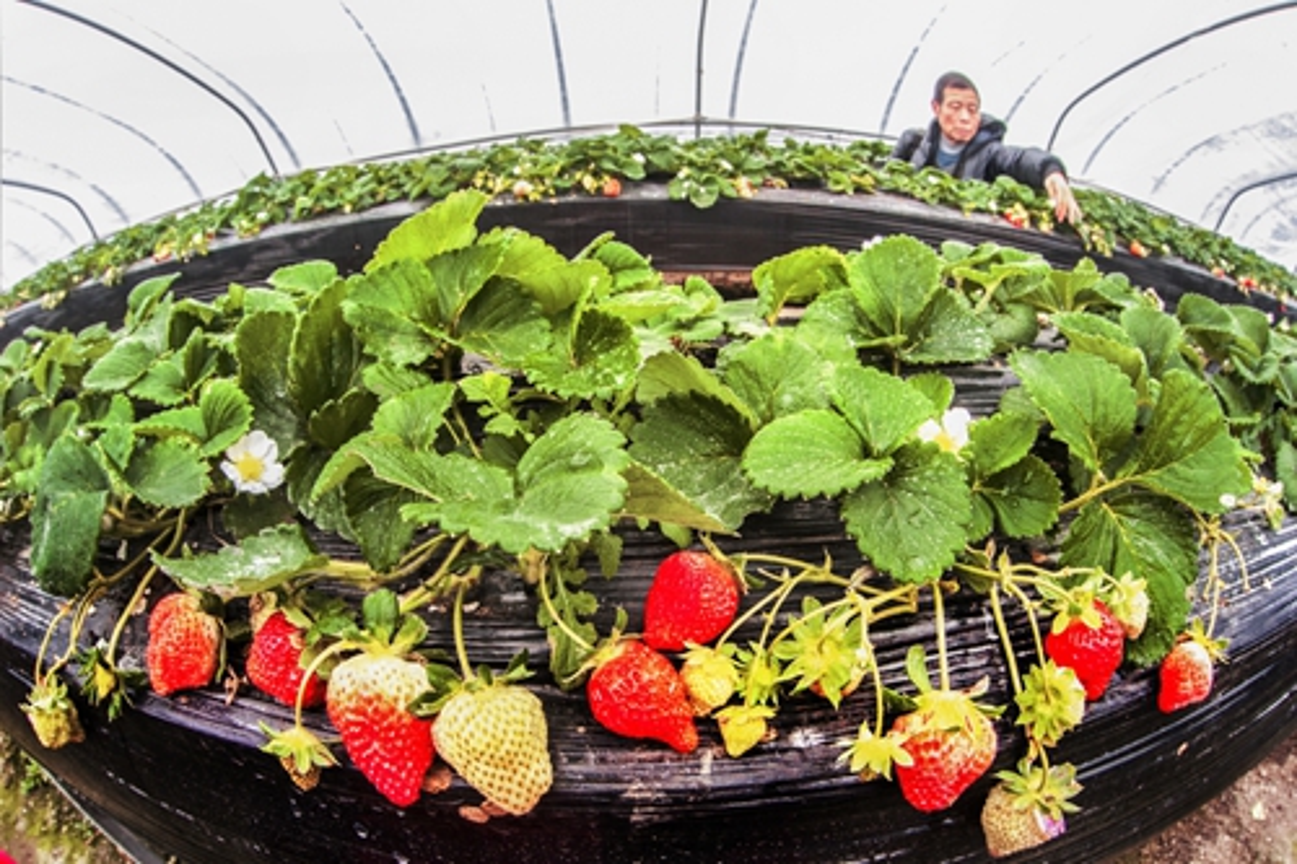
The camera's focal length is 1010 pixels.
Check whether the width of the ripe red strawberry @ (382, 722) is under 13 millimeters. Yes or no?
no

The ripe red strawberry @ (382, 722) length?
Roughly 48 millimeters.

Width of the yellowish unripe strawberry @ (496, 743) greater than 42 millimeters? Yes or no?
no

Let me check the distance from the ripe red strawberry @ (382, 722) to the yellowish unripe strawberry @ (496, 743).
Approximately 36 millimeters.

